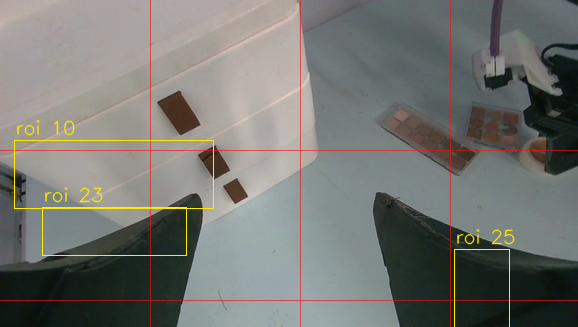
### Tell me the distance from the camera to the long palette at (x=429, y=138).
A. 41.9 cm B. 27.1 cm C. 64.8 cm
A

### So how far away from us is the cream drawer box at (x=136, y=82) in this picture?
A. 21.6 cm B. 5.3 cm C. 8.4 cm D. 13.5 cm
A

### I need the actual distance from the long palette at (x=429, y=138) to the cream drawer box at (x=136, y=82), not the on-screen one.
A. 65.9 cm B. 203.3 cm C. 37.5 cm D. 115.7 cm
C

